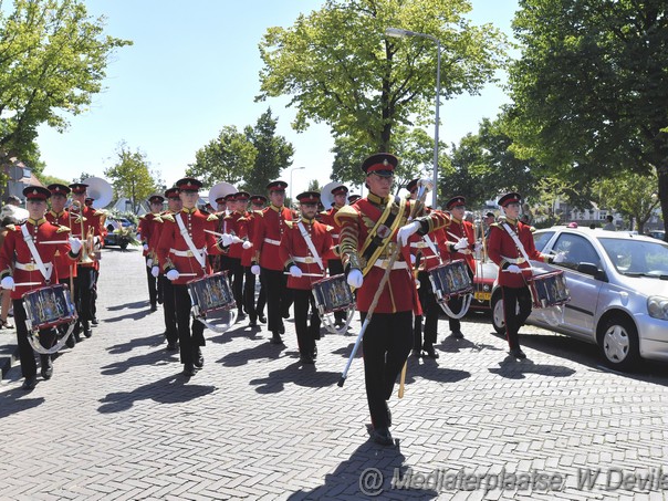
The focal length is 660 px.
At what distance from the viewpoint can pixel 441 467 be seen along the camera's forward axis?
4.74 meters

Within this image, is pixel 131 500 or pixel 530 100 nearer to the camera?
pixel 131 500

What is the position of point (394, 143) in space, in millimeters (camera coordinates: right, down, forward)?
(2880, -5134, 31639)

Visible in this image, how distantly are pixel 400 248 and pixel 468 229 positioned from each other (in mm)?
4838

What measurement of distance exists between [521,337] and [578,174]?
16392mm

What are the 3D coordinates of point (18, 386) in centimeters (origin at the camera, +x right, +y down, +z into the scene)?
(-352, 151, 726)

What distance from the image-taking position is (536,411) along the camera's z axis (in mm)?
6187

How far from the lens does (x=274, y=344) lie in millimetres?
9615

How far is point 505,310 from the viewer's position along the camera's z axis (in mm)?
8948

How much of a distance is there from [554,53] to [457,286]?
56.1 ft

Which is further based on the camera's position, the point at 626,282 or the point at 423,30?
the point at 423,30

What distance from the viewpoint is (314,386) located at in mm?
7169

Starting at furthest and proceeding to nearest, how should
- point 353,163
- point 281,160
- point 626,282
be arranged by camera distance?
point 281,160 > point 353,163 > point 626,282

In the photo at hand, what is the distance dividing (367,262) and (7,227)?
4319 mm

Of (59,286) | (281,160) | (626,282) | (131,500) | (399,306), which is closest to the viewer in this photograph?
(131,500)

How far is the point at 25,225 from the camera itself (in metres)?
7.27

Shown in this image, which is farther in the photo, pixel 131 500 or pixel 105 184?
pixel 105 184

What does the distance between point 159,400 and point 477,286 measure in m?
7.50

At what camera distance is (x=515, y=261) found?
885cm

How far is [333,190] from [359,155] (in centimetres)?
1944

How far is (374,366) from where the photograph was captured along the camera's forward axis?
5.36m

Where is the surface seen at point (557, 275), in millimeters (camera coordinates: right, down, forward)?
(2911, 331, 8649)

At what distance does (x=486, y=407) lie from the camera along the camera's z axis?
6.30m
